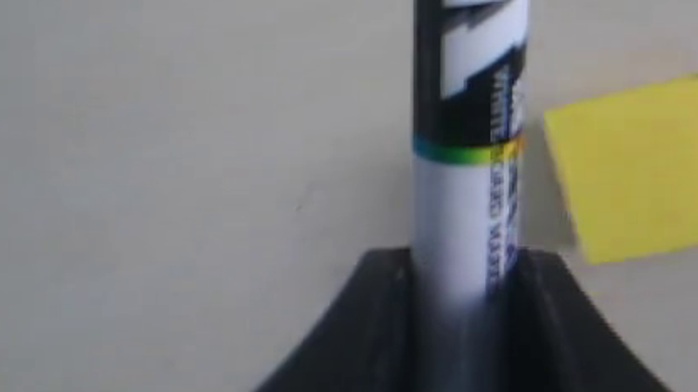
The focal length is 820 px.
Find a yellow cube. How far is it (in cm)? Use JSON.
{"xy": [646, 168], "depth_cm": 29.5}
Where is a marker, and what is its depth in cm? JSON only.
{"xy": [472, 64], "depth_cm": 9.0}
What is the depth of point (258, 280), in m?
0.407
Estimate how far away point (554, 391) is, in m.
0.082
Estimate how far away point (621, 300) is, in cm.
35.6
